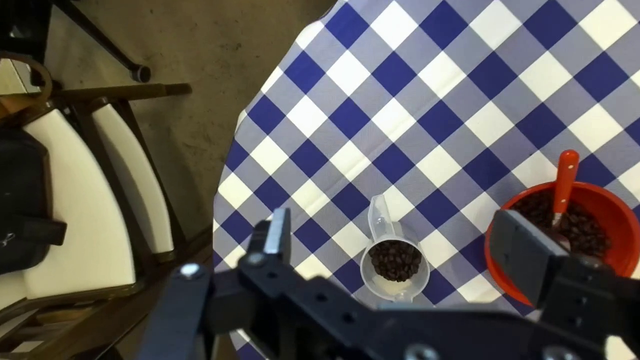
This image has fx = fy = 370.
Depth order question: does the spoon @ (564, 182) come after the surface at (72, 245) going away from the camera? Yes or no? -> No.
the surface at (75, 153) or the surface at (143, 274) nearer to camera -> The surface at (75, 153).
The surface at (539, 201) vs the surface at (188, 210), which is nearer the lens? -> The surface at (539, 201).
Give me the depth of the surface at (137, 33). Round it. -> 130 centimeters.
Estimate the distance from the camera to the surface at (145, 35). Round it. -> 130 centimeters.
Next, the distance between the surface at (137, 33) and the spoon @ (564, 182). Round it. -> 138 centimeters.
